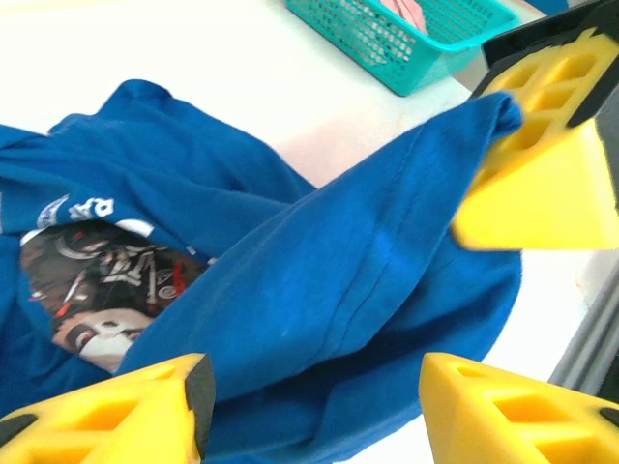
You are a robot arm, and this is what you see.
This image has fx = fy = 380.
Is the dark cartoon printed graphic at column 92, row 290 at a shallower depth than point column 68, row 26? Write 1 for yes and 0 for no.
1

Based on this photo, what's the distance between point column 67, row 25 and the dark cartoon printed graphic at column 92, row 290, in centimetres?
40.4 cm.

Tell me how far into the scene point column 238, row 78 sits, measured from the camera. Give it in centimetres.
50.2 cm.

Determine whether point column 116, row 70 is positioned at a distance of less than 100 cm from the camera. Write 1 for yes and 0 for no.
1

